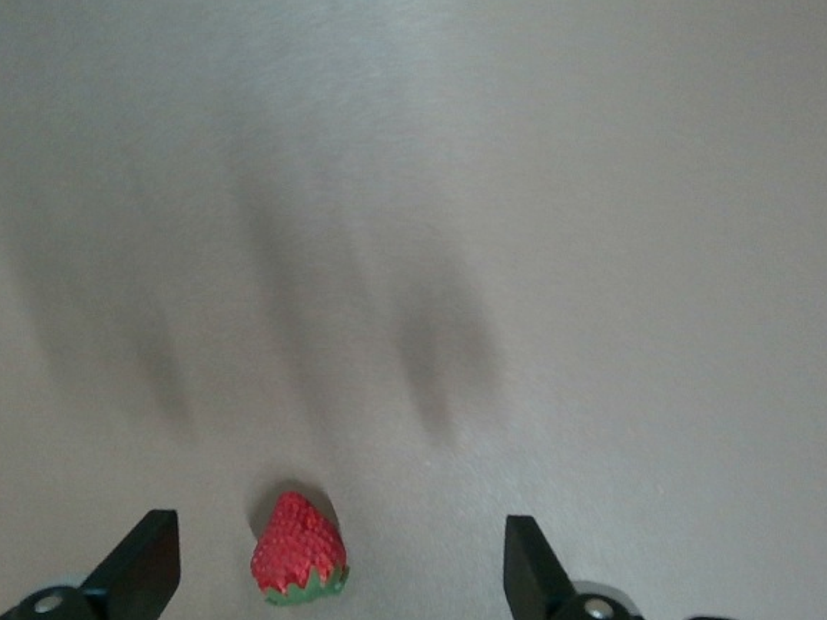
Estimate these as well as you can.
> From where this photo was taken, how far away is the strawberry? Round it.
The depth of the strawberry is 18 cm.
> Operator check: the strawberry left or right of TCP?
The lateral correction needed for the strawberry is to the left.
